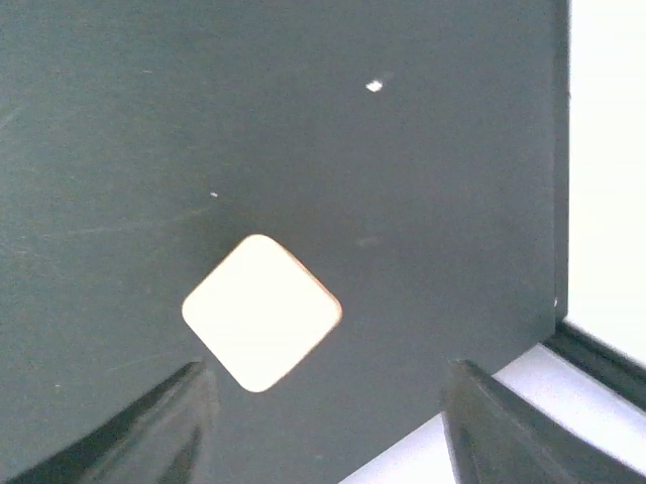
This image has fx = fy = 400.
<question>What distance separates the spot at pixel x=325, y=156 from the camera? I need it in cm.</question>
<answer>23.6cm.</answer>
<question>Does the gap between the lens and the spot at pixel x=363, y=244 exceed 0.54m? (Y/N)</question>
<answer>N.</answer>
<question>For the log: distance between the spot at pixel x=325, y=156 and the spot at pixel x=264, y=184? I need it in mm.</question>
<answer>40mm.</answer>
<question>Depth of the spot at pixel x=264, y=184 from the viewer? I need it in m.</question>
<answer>0.226m.</answer>
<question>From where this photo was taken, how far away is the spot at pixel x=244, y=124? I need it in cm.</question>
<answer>21.0cm.</answer>
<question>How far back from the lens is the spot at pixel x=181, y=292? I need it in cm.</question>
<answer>23.0cm.</answer>
